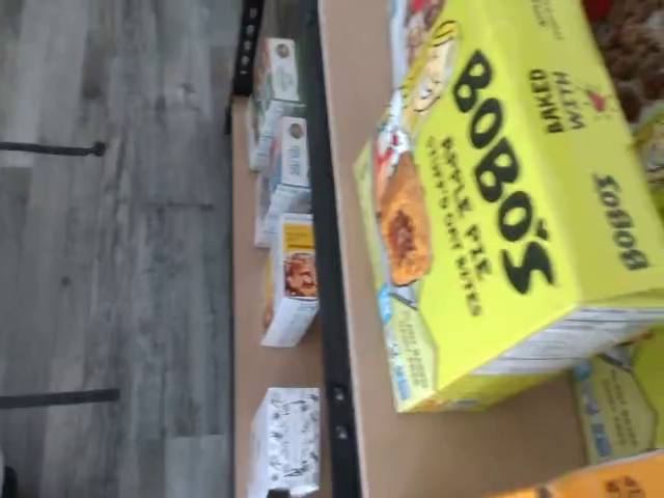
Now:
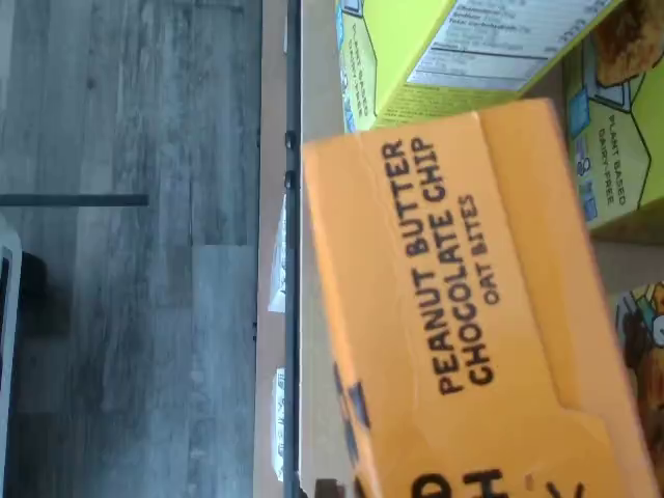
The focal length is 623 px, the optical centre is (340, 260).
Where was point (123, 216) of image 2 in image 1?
[94, 413]
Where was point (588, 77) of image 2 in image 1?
hidden
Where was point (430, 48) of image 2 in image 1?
[496, 358]
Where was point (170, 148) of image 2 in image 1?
[142, 340]
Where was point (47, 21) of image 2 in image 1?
[22, 223]
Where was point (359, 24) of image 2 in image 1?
[412, 312]
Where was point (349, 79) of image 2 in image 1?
[399, 349]
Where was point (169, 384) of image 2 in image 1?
out of view
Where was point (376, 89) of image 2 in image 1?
[437, 371]
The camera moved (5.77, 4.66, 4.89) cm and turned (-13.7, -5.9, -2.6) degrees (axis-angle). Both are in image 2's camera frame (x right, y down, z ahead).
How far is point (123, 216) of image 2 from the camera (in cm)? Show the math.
Match in image 1: (94, 413)
Lens distortion: small
Corrected for the turn = (94, 413) rotated by (13.7, 5.9, 2.6) degrees = (168, 249)
Parallax in x = 168 - 123 = 45 px
Pixels from centre = 168 - 340 = -172 px
Depth = (focal length * move right - pixels from centre * move ahead) / parallax = (623 * 5.77 - (-172) * 4.89) / 45 = (3594.71 - (-841.08)) / 45 = 4435.79 / 45 = 98.6 cm
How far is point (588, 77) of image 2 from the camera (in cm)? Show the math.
Match in image 1: hidden, so can't triangulate
Depth ≈ 27.6 cm
